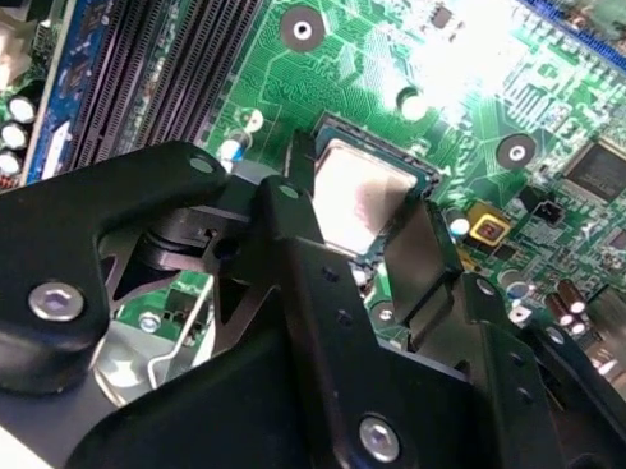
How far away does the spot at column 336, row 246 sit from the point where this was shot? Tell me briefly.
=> Estimated at 0.167 metres.
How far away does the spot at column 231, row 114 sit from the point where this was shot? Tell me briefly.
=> Estimated at 0.148 metres.
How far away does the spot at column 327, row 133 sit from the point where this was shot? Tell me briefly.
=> Estimated at 0.147 metres.
